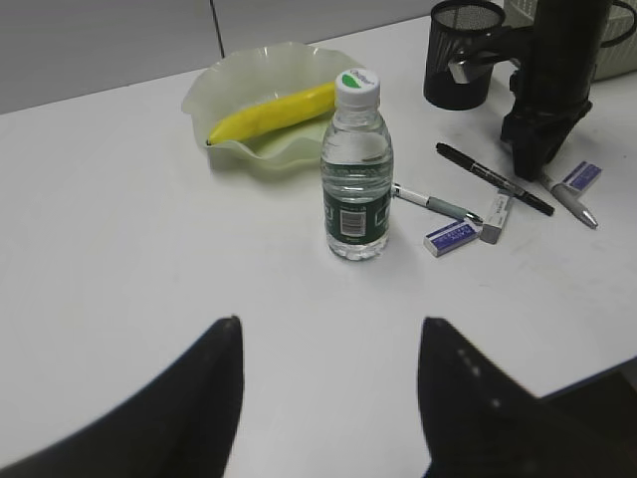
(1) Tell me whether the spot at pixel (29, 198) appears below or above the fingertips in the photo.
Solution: above
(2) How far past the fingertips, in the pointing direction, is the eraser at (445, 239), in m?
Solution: 0.311 m
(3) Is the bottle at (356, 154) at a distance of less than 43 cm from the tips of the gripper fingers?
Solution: yes
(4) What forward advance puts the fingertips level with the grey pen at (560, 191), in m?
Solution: 0.361 m
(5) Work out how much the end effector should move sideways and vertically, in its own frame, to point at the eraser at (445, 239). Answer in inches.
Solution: 4.3 in right, then 3.9 in down
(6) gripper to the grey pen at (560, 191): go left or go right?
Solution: right
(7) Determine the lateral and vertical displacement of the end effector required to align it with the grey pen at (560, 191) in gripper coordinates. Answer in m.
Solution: 0.231 m right, then 0.070 m down
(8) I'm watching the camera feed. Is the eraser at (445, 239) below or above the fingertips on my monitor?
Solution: above
